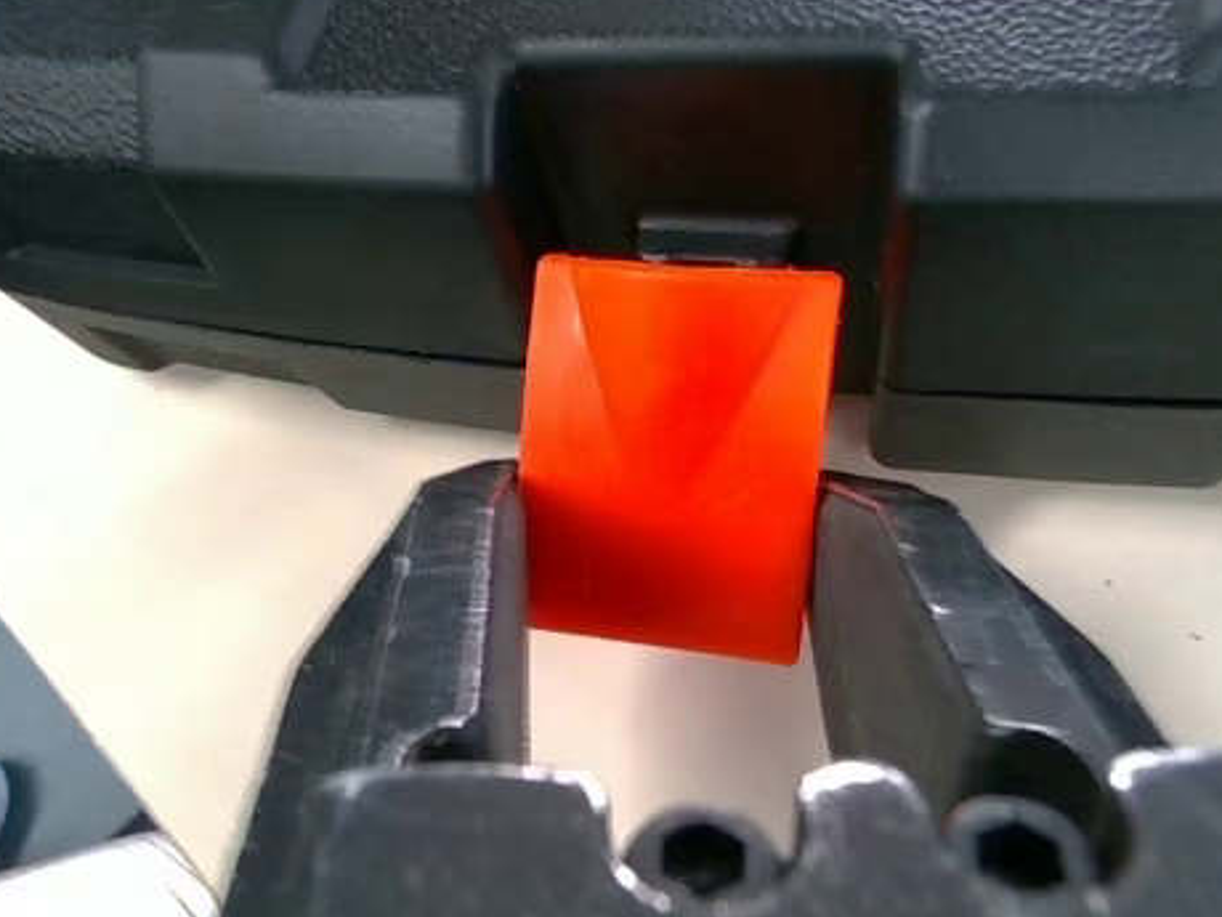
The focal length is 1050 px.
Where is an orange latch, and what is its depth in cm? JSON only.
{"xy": [684, 458], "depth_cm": 10.2}
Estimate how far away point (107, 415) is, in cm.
16.9
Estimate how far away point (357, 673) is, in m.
0.070
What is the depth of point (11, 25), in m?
0.117
